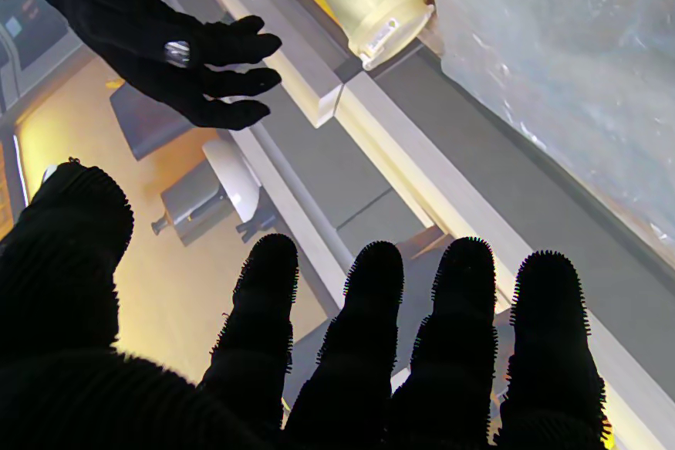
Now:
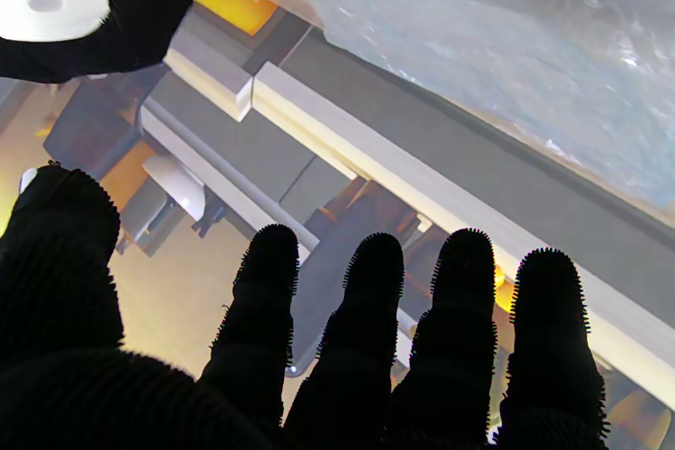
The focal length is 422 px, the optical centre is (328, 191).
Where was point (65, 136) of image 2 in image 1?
[132, 96]
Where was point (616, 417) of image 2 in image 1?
out of view
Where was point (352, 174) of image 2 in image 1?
[428, 221]
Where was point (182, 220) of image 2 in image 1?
[228, 217]
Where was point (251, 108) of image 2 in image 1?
[333, 117]
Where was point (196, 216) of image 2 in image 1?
[244, 217]
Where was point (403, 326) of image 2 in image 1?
hidden
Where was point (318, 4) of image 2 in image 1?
[446, 24]
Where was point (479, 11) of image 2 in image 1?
out of view
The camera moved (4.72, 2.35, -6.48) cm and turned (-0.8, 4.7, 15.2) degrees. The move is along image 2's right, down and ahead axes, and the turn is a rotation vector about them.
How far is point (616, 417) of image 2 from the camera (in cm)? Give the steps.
In image 1: out of view, so can't triangulate
Depth by eye ~ 39.2 cm
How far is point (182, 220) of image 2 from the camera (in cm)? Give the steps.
In image 1: (228, 217)
Lens distortion: small
Corrected for the turn = (228, 217) rotated by (0.8, -4.7, -15.2) degrees = (201, 242)
Disparity in y = 242 - 220 = 22 px
Pixels from centre = 242 - 191 = 51 px
Depth = (focal length * move down - pixels from centre * move ahead) / disparity = (422 * 2.35 - 51 * (-6.48)) / 22 = (991.7 - (-330.48)) / 22 = 1322.18 / 22 = 60.1 cm
